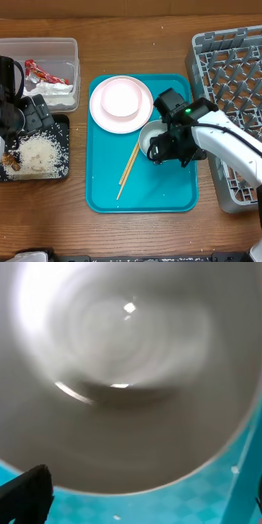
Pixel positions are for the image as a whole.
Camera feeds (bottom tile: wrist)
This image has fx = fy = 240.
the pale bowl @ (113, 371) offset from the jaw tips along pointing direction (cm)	4.7
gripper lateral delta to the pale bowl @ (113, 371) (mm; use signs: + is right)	-22
